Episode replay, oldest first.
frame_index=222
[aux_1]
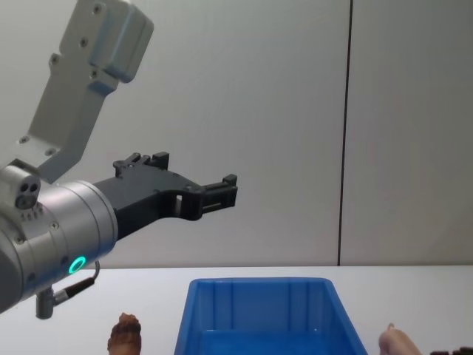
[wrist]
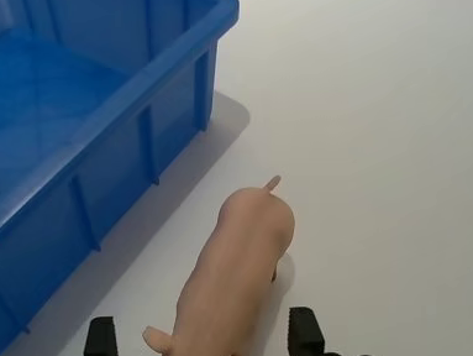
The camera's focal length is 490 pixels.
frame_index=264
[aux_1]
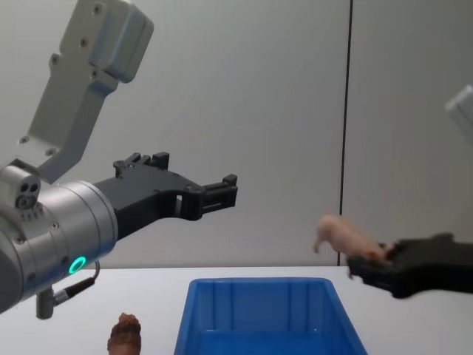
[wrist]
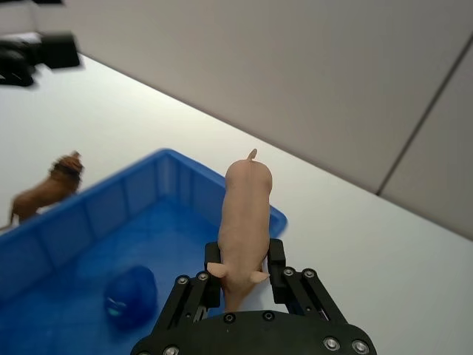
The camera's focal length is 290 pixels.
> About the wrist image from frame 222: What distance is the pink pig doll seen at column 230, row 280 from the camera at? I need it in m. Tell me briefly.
I'd estimate 0.165m.
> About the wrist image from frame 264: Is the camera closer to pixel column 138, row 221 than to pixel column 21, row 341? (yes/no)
No
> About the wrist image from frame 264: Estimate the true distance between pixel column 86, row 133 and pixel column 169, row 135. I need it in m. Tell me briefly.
Roughly 0.134m.
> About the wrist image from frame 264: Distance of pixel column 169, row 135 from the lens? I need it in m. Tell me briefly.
It's about 0.504m away.
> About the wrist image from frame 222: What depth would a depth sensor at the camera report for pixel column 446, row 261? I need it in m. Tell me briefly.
Somewhere near 0.234m.
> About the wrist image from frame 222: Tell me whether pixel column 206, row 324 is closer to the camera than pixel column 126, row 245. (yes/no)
Yes
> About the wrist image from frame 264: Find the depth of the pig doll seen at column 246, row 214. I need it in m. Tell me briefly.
Its depth is about 0.164m.
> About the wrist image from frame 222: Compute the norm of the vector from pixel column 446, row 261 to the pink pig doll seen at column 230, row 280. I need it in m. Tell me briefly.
It's about 0.121m.
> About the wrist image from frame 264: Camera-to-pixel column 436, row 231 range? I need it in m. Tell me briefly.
0.407m from the camera.
